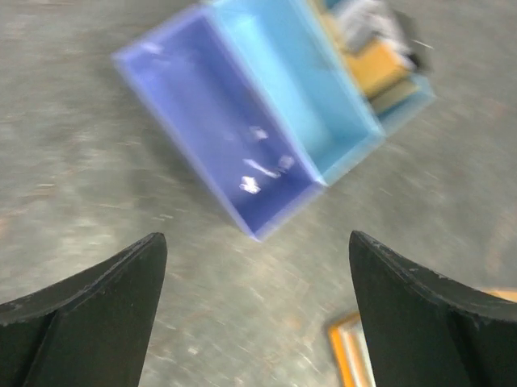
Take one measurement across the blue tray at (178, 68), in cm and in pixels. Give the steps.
Actual size: about 16.9 cm
Opposite edges: (155, 30), (281, 220)
Size in pixels = sqrt((281 - 155)^2 + (220 - 30)^2) = 228 px
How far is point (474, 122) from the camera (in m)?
0.446
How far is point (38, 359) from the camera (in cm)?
6.3
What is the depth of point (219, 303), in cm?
34.1
